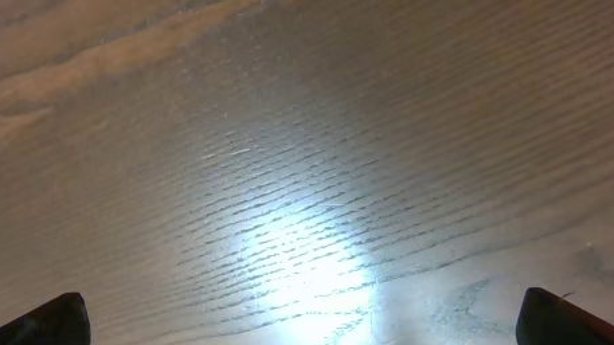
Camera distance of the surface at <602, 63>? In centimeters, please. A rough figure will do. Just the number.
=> 21
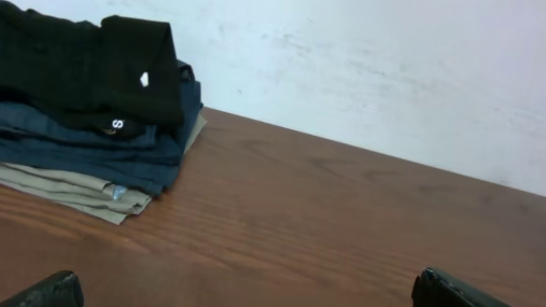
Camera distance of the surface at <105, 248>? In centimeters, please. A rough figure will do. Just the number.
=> 29
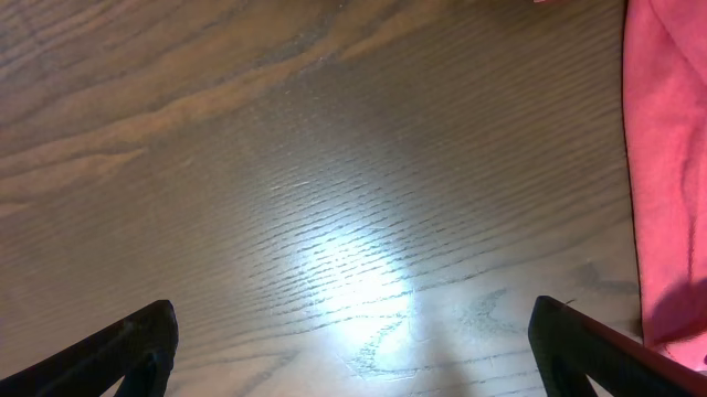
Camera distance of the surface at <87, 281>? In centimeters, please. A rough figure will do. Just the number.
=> 27
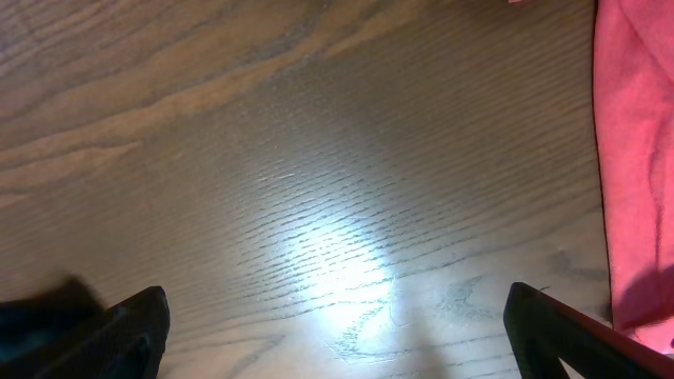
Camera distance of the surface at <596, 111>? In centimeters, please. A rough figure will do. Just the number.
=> 20
